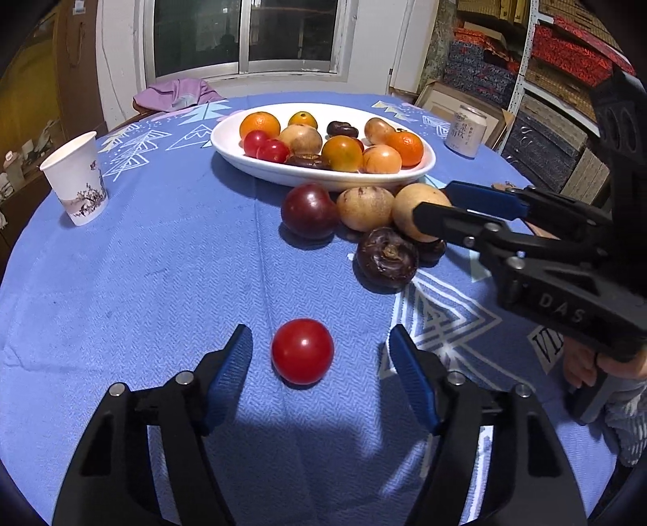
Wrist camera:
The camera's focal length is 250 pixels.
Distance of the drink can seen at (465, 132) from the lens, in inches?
12.9 inches
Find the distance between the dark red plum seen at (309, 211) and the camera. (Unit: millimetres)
155 millimetres
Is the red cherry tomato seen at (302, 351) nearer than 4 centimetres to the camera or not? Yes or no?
no
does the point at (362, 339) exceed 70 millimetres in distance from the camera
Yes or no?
yes
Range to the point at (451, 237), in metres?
0.110 metres
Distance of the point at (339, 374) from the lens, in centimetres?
11.8 centimetres
